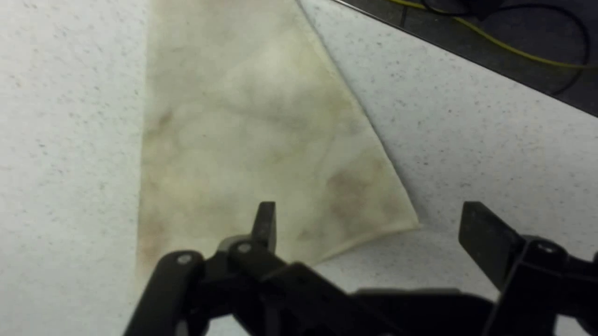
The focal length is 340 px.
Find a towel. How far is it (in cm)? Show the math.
Pixel: (243, 130)
Edges: (142, 147), (383, 147)
Span in pixels = 383 - 142 = 241 px
Physical span: about 16.7 cm
Distance = focal length * physical span / span in pixels = 340 * 16.7 / 241 = 23.6 cm
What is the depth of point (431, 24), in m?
0.974
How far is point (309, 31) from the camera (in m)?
0.205
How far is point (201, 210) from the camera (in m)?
0.257
